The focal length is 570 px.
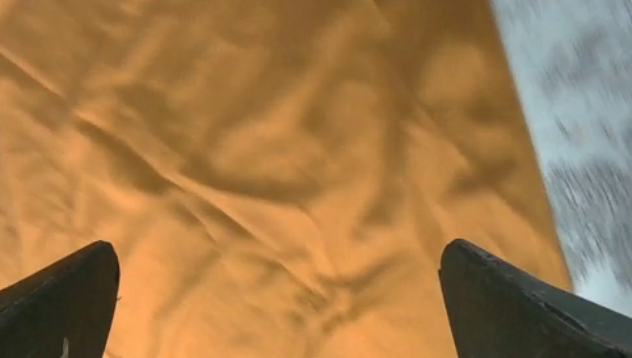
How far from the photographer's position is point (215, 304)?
1.152 feet

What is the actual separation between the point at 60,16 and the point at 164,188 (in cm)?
11.6

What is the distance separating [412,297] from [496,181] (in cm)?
7.7

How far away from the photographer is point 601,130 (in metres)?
0.237

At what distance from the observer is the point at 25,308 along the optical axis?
0.094 metres

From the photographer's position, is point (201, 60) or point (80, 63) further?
point (80, 63)

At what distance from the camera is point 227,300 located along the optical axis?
34.6 cm

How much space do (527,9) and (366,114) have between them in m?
0.082

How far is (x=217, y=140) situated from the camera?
1.014ft

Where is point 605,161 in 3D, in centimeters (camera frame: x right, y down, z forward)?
(11.9, -0.7, 24.1)

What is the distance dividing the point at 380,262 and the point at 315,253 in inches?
1.44

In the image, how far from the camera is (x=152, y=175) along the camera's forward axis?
13.16 inches

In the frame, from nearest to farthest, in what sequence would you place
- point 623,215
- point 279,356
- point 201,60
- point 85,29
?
point 623,215
point 201,60
point 85,29
point 279,356

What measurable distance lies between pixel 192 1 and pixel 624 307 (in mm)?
250

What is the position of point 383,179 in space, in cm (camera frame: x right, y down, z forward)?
(3.2, 0.0, 28.0)

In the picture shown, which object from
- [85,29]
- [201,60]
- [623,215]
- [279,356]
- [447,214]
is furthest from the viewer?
[279,356]

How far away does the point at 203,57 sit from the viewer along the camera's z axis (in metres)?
0.294

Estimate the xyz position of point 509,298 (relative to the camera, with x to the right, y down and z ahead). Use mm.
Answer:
(36, 22, 107)

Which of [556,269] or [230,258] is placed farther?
[230,258]

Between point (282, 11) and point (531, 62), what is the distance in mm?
114

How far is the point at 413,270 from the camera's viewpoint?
0.955ft

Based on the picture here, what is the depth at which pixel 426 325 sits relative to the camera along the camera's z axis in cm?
29.9

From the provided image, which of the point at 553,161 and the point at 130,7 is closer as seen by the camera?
the point at 553,161
